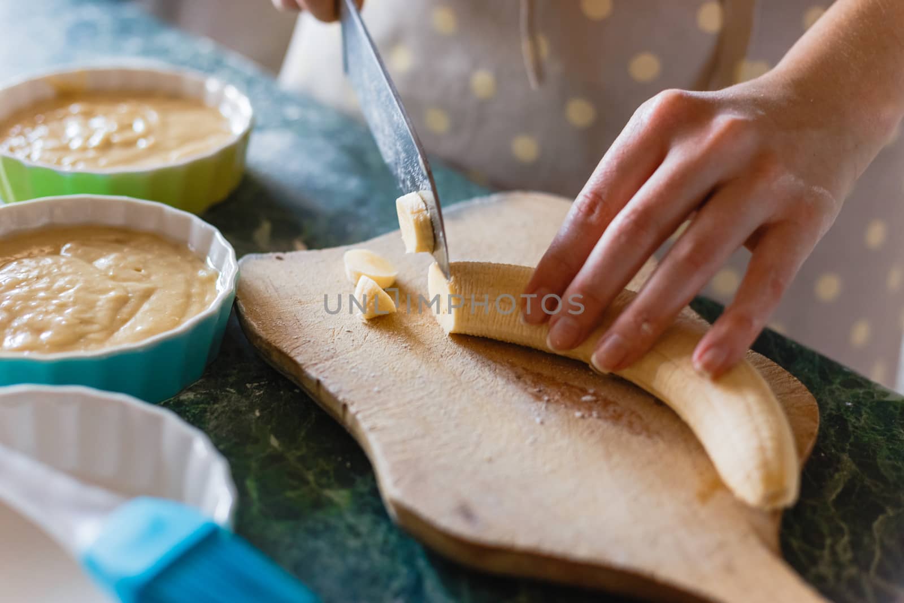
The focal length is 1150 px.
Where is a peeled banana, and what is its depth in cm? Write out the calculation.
Pixel: (661, 373)
Edge pixels: (433, 265), (799, 465)
Size in pixels = sqrt((799 - 433)^2 + (465 - 265)^2) = 417 px
Actual size ≈ 14.5 cm
Distance = focal length * actual size / size in pixels = 1150 * 14.5 / 417 = 40.0 cm
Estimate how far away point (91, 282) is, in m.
0.428
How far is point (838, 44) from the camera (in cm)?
46.7
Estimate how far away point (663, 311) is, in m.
0.408
